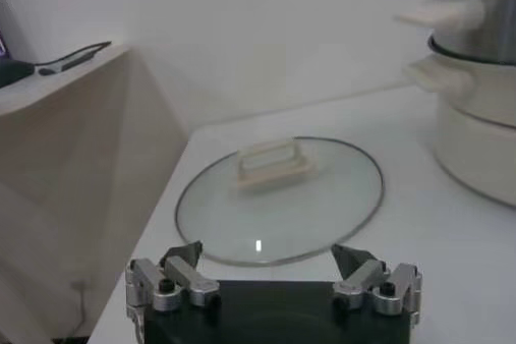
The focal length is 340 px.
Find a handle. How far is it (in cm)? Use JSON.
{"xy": [447, 14], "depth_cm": 28.0}
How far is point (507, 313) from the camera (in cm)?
25.0
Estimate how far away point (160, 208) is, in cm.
48.6
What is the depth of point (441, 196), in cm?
37.3
